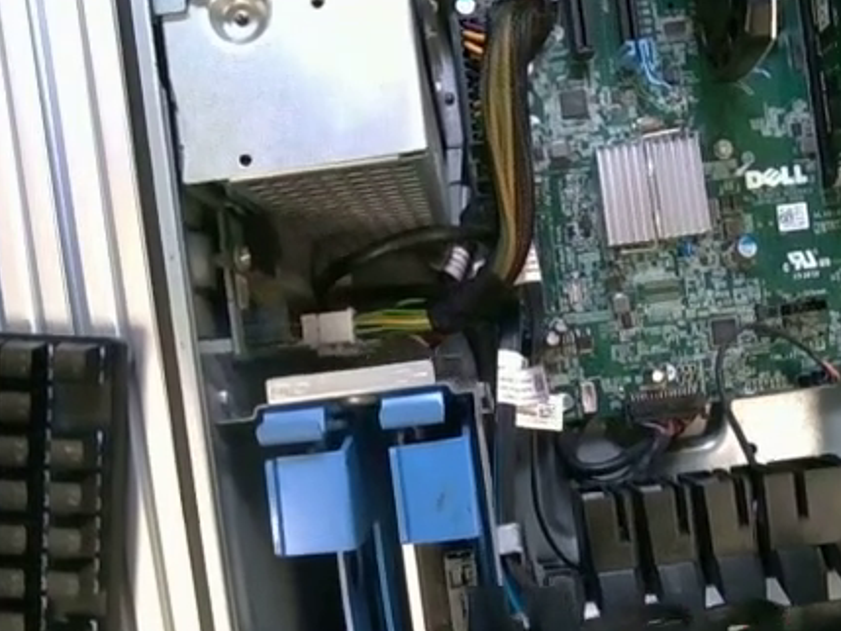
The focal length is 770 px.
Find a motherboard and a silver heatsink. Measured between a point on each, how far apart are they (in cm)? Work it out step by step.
Motherboard: pixel (810, 120), depth ≈ 33.4 cm
Silver heatsink: pixel (653, 198), depth ≈ 32.9 cm
Offset across the image ≈ 7.9 cm
Depth offset = 33.4 - 32.9 = 0.5 cm
Straight-line distance = √(offset across the image² + depth offset²) = √(7.9² + 0.5²) = 7.9 cm
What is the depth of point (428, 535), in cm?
20.3
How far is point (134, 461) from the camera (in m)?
0.37
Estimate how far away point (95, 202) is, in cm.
36.9
